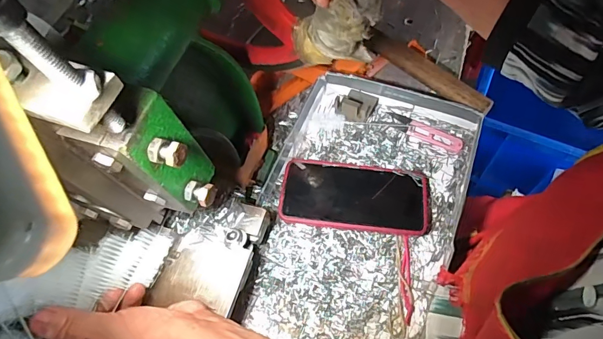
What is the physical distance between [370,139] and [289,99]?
0.412 ft

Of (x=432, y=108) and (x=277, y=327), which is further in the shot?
(x=432, y=108)

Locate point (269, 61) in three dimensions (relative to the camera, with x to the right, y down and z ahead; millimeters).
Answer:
(-31, -112, 420)

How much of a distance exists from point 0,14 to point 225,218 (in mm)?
281

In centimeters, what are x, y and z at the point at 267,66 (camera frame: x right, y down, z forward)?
(-3.3, -10.8, 42.5)

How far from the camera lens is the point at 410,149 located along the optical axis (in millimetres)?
485

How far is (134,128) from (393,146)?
13.08 inches

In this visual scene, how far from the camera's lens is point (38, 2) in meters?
0.703

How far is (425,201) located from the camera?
17.72 inches

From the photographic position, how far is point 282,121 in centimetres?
53.2

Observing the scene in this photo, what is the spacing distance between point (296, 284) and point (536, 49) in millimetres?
317

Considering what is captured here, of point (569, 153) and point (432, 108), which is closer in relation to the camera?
point (432, 108)

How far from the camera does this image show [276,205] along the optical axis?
452 millimetres

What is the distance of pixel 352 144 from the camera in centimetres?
49.5

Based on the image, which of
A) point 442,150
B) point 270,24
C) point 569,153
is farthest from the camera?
point 569,153

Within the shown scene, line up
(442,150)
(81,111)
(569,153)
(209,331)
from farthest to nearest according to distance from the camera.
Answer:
(569,153) > (442,150) > (209,331) > (81,111)

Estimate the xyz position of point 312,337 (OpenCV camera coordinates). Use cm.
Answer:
(1.3, 16.6, 40.8)

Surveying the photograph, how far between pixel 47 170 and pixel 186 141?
147 millimetres

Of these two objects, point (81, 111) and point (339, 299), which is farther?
point (339, 299)

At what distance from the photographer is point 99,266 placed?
36.3 cm

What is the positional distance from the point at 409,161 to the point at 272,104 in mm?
193

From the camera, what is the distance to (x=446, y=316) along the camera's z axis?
0.344 meters

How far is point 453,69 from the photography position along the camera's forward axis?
0.535m
